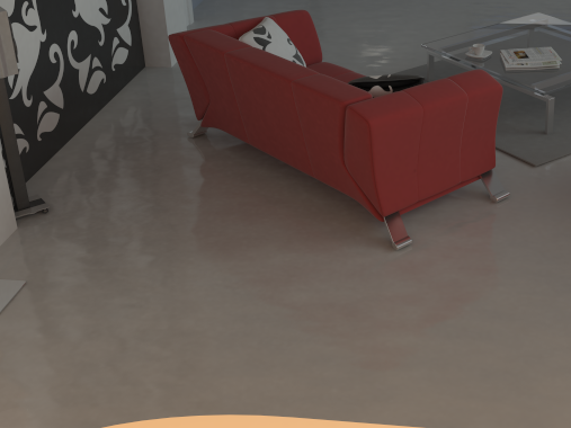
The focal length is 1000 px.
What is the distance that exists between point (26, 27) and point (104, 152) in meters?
0.87

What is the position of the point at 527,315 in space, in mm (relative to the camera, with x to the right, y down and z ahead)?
(1052, 445, 4289)

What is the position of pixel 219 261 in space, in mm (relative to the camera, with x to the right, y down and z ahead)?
(-316, 229, 4886)

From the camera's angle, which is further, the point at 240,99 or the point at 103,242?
the point at 240,99

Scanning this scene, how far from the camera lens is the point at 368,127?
455cm

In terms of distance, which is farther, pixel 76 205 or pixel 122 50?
pixel 122 50

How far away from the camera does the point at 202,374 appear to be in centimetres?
412

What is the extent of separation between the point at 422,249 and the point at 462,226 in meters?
0.30

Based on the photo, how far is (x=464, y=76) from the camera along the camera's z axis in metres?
4.98

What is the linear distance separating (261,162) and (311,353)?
6.20 ft

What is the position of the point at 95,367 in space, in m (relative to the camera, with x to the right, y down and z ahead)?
(-0.77, 0.63, 4.22)

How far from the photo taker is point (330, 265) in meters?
4.78

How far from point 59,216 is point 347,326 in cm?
187

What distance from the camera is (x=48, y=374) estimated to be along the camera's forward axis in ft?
13.8

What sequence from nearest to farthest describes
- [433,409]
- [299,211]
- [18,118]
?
[433,409]
[299,211]
[18,118]

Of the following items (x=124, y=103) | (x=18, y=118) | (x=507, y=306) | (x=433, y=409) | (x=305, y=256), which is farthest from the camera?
(x=124, y=103)

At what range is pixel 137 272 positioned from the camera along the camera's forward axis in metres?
4.86

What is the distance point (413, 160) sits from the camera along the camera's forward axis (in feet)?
15.9

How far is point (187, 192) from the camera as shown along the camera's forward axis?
18.3ft

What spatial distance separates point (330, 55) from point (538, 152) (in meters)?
2.22

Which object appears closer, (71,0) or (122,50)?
(71,0)

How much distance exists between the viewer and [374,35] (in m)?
7.75

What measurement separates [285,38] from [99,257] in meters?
1.77
